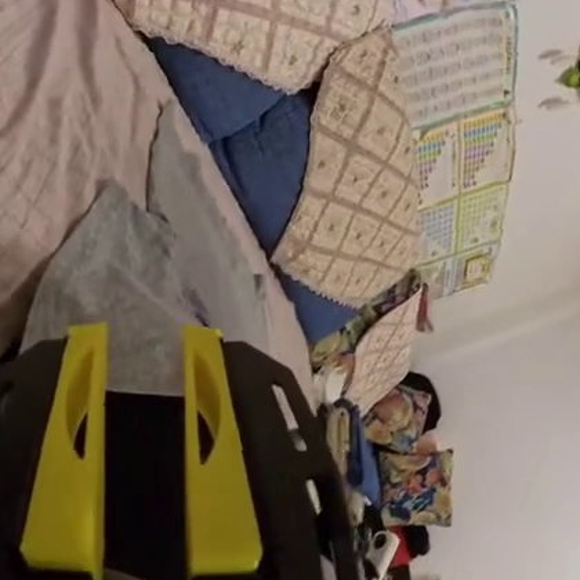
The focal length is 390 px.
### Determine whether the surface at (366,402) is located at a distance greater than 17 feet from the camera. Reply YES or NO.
NO

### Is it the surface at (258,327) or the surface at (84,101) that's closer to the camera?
surface at (84,101)

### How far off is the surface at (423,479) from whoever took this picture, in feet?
9.3

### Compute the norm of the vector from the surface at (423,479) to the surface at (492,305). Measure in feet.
5.2

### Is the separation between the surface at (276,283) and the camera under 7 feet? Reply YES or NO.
YES

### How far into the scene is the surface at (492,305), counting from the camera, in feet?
11.2

